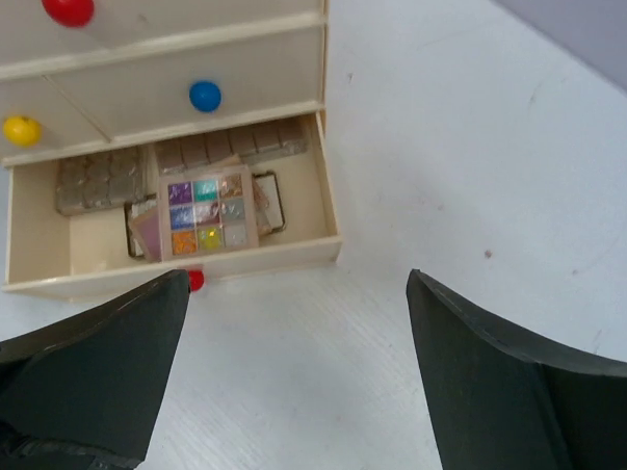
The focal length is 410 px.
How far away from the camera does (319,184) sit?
350 millimetres

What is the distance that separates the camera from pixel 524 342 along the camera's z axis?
0.277 feet

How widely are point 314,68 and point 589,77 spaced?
0.298m

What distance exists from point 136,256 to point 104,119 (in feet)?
0.404

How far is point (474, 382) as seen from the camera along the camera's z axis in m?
0.090

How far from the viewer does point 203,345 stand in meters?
0.322

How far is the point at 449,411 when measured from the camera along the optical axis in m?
0.106

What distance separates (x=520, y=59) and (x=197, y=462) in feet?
1.484

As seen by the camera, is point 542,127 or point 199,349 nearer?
point 199,349

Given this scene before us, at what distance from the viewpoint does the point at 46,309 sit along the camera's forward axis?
332 mm

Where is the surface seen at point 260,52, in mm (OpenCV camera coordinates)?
(-30, -102, 227)

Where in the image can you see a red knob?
(194, 280)

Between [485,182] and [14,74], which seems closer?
[14,74]

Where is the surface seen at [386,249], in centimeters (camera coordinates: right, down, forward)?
(6.1, 1.2, 34.1)

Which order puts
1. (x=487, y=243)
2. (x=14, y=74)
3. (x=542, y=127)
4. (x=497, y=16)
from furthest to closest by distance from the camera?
1. (x=497, y=16)
2. (x=542, y=127)
3. (x=487, y=243)
4. (x=14, y=74)

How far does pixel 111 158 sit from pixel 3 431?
0.320 m

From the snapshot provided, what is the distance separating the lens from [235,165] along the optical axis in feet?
1.061

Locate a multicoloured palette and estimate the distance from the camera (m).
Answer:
(205, 212), 0.307 m

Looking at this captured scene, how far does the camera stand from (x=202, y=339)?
323 millimetres
